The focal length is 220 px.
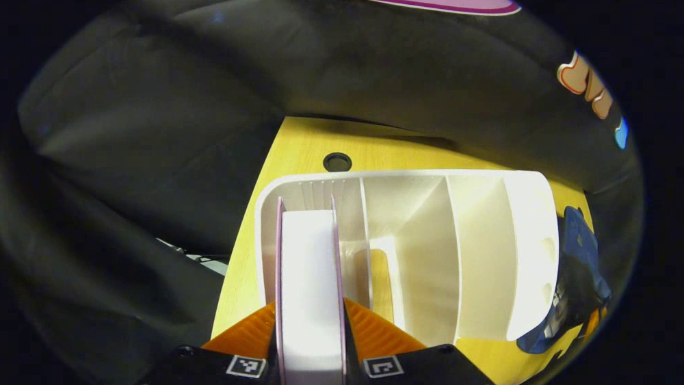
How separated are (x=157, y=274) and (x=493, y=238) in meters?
0.667

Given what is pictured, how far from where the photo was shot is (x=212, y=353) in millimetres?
51

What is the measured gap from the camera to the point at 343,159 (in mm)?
436

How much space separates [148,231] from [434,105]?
64.4 cm

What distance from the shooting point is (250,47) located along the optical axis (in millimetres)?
218

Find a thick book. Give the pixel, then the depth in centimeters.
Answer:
[311,301], 9.9 centimeters

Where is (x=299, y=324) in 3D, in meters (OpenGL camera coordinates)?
(-0.019, -0.074, -0.088)

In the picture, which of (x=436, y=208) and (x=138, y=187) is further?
(x=138, y=187)

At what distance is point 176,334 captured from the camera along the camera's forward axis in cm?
38.1

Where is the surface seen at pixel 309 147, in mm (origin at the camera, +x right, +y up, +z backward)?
(-66, 107, -444)

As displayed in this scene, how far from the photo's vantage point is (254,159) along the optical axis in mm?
453

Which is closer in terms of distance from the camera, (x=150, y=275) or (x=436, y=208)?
(x=436, y=208)

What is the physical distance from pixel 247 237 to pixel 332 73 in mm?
312

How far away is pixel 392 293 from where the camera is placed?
285mm

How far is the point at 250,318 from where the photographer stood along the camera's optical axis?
0.309 feet

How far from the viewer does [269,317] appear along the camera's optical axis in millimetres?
98

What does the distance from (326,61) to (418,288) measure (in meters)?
0.355

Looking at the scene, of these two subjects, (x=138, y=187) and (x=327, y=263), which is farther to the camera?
(x=138, y=187)
